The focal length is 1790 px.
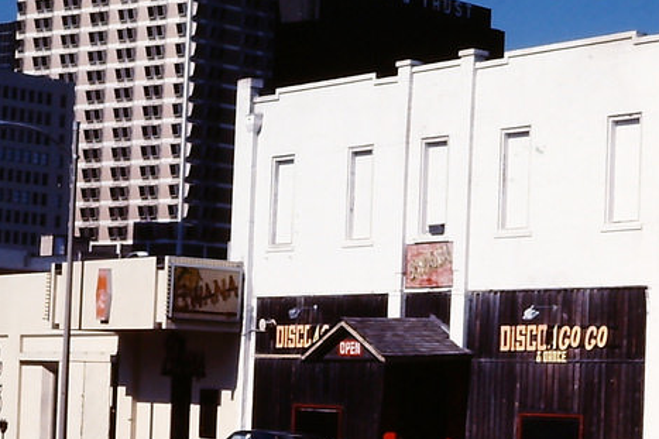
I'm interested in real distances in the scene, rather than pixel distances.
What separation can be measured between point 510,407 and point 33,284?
19918mm

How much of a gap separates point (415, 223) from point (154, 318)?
310 inches

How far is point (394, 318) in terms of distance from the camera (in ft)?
129

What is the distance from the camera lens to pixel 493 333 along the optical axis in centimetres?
3734

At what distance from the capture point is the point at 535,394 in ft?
119

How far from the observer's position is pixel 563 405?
35.6 meters

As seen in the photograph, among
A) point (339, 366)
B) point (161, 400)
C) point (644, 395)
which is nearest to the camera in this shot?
point (644, 395)

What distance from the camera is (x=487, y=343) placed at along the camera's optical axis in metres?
37.4

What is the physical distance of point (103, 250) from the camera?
231 ft

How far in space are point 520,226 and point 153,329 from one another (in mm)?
11560

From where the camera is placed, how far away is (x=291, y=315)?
1690 inches

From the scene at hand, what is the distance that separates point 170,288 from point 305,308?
3368mm

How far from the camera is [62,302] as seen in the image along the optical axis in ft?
165

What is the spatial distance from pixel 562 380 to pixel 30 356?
859 inches

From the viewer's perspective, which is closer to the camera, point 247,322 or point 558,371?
point 558,371

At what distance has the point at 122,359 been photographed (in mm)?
48853

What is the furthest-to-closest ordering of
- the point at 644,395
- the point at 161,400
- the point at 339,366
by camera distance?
the point at 161,400, the point at 339,366, the point at 644,395

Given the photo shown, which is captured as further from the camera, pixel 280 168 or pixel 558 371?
pixel 280 168

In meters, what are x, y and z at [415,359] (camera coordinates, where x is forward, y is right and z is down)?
(37.43, 1.80, 2.92)

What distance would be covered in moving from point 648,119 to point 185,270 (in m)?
13.6

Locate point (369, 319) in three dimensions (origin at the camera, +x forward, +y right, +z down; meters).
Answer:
(38.59, 0.85, 2.16)

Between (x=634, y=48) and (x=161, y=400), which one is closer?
(x=634, y=48)

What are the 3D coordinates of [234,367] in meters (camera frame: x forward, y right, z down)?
(45.00, -2.36, 3.70)
